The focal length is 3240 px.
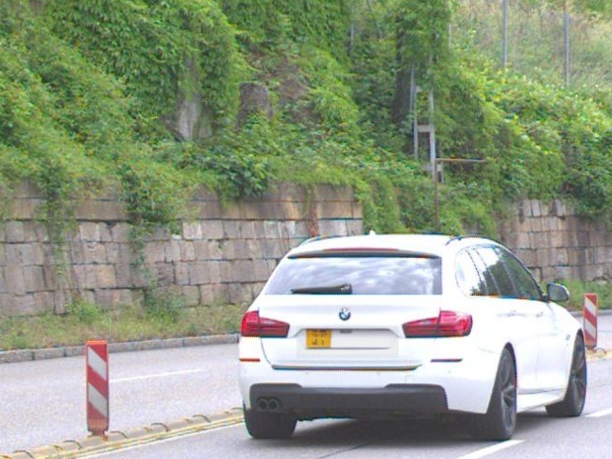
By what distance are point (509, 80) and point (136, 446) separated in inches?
1316

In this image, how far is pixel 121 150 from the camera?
138ft

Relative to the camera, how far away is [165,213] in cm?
4210

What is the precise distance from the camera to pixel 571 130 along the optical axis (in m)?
55.5

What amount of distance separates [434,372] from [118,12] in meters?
23.4

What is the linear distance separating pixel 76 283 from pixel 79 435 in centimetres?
1624

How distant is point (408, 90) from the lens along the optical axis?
53.6 meters

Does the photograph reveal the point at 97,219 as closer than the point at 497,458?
No

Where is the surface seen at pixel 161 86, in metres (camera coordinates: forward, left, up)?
(44.29, 1.96, 1.93)

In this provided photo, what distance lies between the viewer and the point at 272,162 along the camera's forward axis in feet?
148

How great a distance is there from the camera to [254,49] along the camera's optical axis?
149ft

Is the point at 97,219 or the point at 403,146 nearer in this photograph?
the point at 97,219

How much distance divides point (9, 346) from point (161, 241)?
5832 mm

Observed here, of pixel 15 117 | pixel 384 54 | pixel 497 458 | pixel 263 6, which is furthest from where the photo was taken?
pixel 384 54

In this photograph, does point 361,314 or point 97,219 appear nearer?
point 361,314

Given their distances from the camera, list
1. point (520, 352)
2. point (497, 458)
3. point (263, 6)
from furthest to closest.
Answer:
point (263, 6), point (520, 352), point (497, 458)

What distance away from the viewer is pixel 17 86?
132ft

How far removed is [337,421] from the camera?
877 inches

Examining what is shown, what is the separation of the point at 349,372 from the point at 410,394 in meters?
0.46

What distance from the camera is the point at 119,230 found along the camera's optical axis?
40890mm

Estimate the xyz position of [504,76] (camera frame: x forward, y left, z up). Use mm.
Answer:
(55056, -3378, 2586)

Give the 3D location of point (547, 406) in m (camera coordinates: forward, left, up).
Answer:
(23.38, -1.75, -1.27)

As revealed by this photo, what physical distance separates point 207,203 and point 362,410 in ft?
69.4
